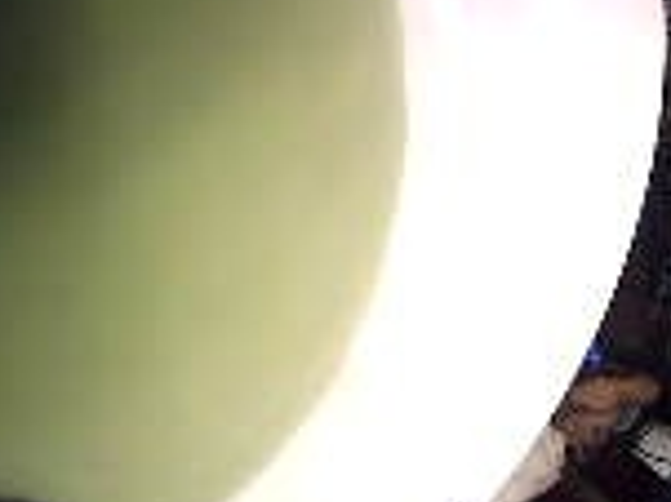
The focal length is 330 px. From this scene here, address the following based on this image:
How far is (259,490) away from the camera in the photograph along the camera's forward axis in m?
0.115

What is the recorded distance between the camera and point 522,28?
0.322ft

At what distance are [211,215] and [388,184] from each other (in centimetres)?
5.6

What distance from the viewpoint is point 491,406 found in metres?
0.132

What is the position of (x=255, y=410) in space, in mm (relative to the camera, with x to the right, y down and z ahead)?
(-31, 55, 114)

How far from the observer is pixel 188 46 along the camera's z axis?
92 mm

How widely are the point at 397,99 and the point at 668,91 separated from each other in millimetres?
2129

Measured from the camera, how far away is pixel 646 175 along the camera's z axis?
0.131 metres

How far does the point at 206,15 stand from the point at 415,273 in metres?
0.109

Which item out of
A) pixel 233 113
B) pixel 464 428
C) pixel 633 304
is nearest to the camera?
pixel 233 113

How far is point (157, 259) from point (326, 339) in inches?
2.32

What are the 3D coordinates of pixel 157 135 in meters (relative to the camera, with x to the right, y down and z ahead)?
(-0.055, -0.033, 0.095)

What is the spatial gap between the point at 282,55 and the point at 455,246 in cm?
8.6

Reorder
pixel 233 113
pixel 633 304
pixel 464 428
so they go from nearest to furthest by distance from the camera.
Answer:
pixel 233 113
pixel 464 428
pixel 633 304

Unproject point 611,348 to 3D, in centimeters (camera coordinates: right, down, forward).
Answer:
(84.9, 33.5, 78.6)

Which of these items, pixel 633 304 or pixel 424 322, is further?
pixel 633 304

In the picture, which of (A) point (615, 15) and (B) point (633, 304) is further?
(B) point (633, 304)

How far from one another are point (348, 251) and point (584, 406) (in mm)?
978

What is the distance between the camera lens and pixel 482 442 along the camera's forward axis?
0.136 metres

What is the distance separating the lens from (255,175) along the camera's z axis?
10.2 cm

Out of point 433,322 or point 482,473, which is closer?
point 433,322

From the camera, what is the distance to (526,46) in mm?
100

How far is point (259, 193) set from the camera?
10.4 centimetres
